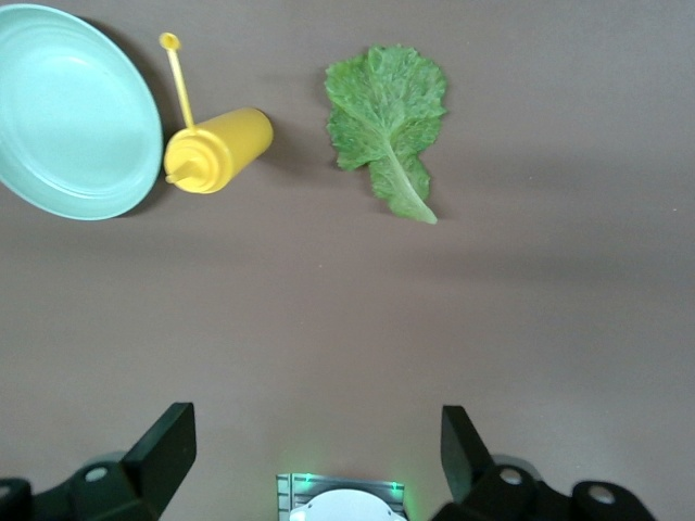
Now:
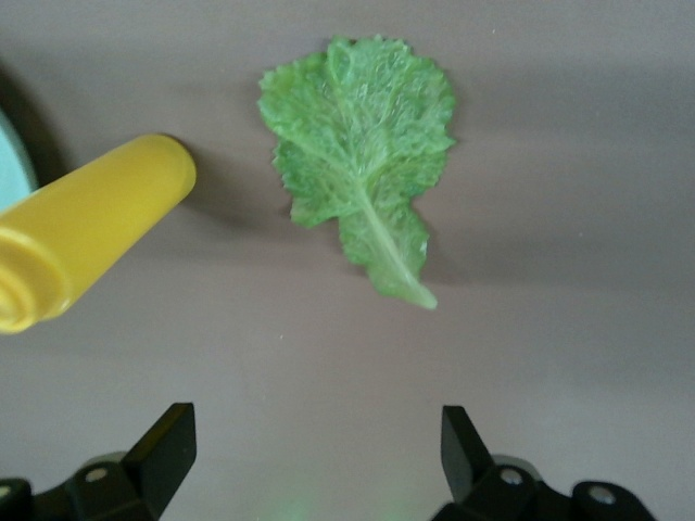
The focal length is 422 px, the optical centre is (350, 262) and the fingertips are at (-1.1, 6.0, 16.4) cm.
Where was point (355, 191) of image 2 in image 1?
[383, 143]
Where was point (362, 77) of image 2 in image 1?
[389, 69]
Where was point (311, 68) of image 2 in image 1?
[356, 65]
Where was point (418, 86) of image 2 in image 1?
[423, 75]
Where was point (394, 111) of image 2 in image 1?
[408, 91]
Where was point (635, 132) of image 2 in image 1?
[558, 107]
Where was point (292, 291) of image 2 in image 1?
[332, 225]
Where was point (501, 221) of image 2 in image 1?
[477, 168]
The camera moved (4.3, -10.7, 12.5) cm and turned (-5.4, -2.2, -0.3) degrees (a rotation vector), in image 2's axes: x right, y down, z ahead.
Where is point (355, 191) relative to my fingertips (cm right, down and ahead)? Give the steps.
In image 1: (383, 143)
Lens distortion: small
Without the rotation = (383, 143) rotated by (5.4, 2.2, 0.3) degrees = (401, 98)
Shift in y = 98 - 191 = -93 px
Pixels from centre = 98 - 262 = -164 px
Depth = (focal length · move down - pixels from centre · move ahead) / shift = (422 · (-10.7) - (-164) · 12.5) / (-93) = (-4515.4 - (-2050)) / (-93) = -2465.4 / (-93) = 26.5 cm
Right of the camera = (x - centre x) · depth / focal length = (355 - 350) · 26.5 / 422 = 0.3 cm
Down from the camera = (y - centre y) · depth / focal length = (191 - 262) · 26.5 / 422 = -4.5 cm
Offset = (right, down, depth) - fingertips = (0.3, -4.5, 26.5) - (-1.1, 6.0, 16.4) = (1.4, -10.5, 10.1) cm
Between the fingers? no
